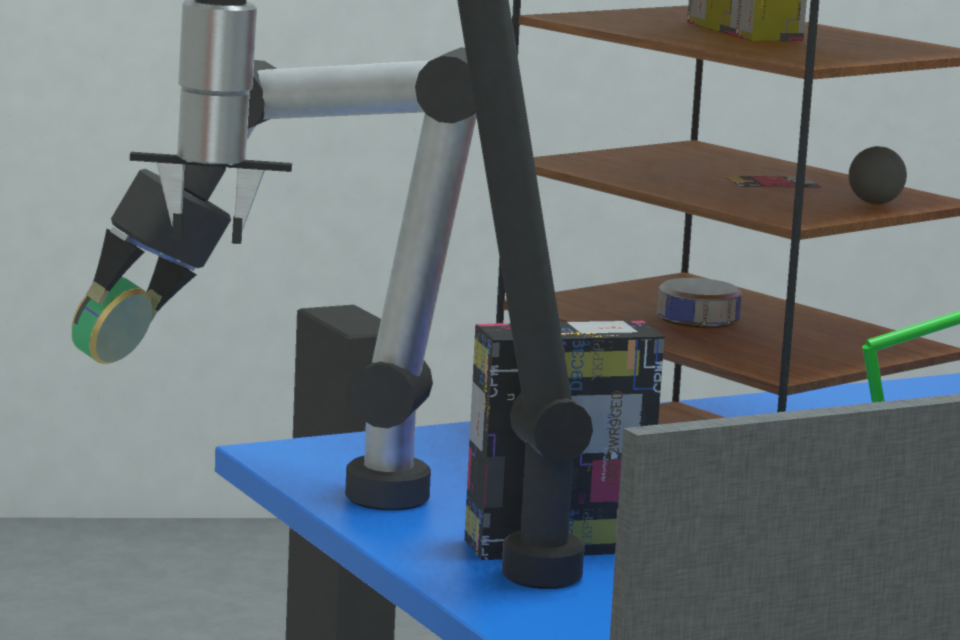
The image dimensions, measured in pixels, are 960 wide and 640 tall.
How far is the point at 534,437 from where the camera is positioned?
2.272m

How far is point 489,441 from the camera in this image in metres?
2.350

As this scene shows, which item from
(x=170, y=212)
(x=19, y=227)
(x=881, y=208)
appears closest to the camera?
(x=170, y=212)

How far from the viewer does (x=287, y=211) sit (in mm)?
5232

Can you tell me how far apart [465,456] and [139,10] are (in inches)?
102.11

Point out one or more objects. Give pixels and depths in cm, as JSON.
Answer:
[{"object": "ball", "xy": [877, 175], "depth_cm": 249.9}, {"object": "can", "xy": [699, 303], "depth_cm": 261.9}]

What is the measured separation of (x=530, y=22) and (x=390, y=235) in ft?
8.757

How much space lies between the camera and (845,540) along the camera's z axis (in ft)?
6.700

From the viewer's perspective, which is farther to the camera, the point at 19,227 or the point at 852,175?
the point at 19,227

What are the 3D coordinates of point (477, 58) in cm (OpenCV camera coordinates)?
(-0.2, -22.1, 218.7)

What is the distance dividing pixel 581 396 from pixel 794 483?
1.296 feet

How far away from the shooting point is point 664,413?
286.5 centimetres

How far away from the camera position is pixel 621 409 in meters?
2.379

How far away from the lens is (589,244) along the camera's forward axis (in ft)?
17.522

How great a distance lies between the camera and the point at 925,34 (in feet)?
17.508

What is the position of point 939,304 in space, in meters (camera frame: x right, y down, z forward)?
(0.975, -0.033, 5.485)

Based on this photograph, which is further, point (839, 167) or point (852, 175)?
point (839, 167)

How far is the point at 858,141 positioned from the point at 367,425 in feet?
9.940
